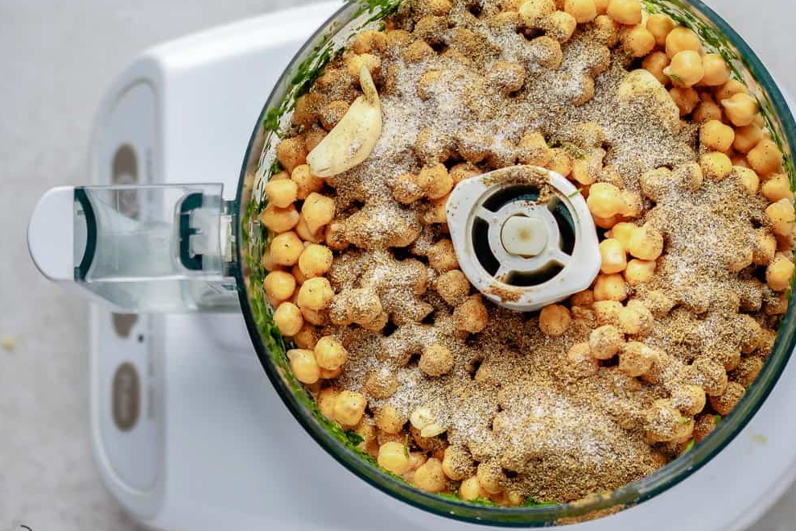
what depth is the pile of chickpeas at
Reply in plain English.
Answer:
Relative to the camera, the pile of chickpeas sits at a depth of 44.7 centimeters.
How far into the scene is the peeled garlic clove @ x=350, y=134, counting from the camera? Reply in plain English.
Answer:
The camera sees the peeled garlic clove @ x=350, y=134 at a depth of 45.0 centimeters.
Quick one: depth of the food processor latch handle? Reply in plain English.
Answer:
Seen from the camera, the food processor latch handle lies at a depth of 47.7 centimeters.
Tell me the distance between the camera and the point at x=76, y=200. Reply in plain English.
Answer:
The distance from the camera to the point at x=76, y=200 comes out to 46.9 centimeters.
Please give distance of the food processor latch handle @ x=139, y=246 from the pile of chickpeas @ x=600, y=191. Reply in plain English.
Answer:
The distance of the food processor latch handle @ x=139, y=246 from the pile of chickpeas @ x=600, y=191 is about 15.9 centimeters.
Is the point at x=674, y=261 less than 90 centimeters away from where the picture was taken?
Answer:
Yes.
